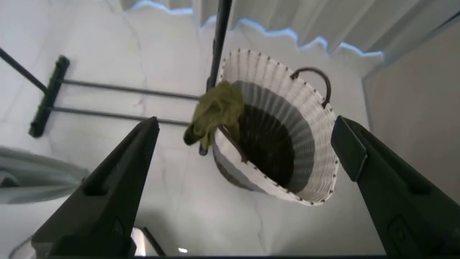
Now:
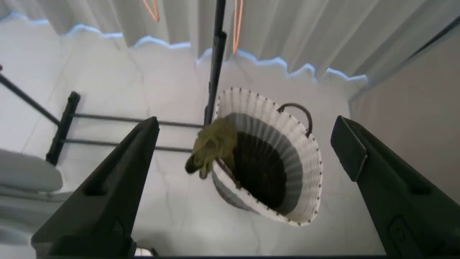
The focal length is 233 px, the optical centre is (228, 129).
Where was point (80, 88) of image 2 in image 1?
[69, 52]
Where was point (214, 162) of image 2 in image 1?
[217, 131]
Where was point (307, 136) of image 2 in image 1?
[324, 106]
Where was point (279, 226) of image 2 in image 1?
[284, 208]
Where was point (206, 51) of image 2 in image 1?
[210, 18]
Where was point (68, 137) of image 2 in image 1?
[56, 105]
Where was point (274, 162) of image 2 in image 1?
[282, 138]
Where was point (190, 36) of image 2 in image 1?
[192, 1]
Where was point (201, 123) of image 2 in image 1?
[202, 93]
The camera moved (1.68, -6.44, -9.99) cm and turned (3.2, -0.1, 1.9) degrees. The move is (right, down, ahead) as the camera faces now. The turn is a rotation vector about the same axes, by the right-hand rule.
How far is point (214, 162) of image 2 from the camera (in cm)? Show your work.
Same point in image 1: (217, 131)
Lens distortion: small
Corrected for the turn = (217, 131) rotated by (-3.2, 0.1, -1.9) degrees = (218, 144)
Shift in y = 144 - 162 = -18 px
Pixels from centre = 144 - 129 = 15 px
Depth = (focal length * move down - pixels from centre * move ahead) / shift = (233 * (-6.44) - 15 * (-9.99)) / (-18) = (-1500.52 - (-149.85)) / (-18) = -1350.67 / (-18) = 75.0 cm
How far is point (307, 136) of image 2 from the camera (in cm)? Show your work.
Same point in image 1: (324, 106)
Lens distortion: small
Corrected for the turn = (324, 106) rotated by (-3.2, 0.1, -1.9) degrees = (323, 116)
Shift in y = 116 - 136 = -20 px
Pixels from centre = 116 - 129 = -13 px
Depth = (focal length * move down - pixels from centre * move ahead) / shift = (233 * (-6.44) - (-13) * (-9.99)) / (-20) = (-1500.52 - 129.87) / (-20) = -1630.39 / (-20) = 81.5 cm
